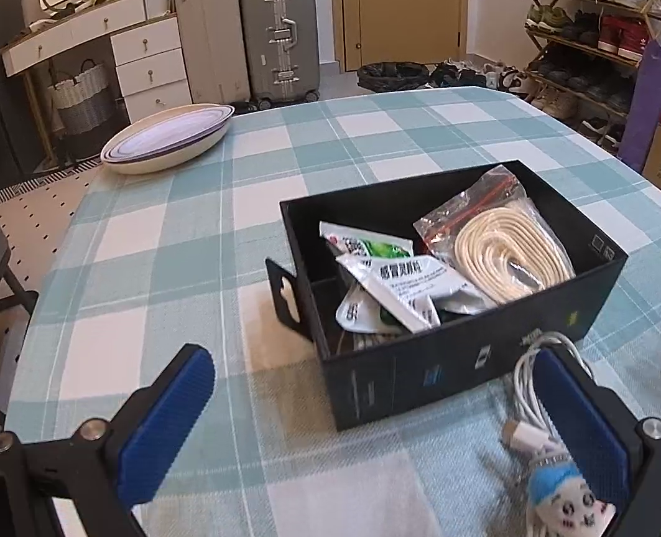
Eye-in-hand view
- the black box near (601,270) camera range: 16 centimetres
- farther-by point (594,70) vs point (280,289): 98 centimetres
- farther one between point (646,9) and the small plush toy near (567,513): point (646,9)
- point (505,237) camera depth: 22 centimetres
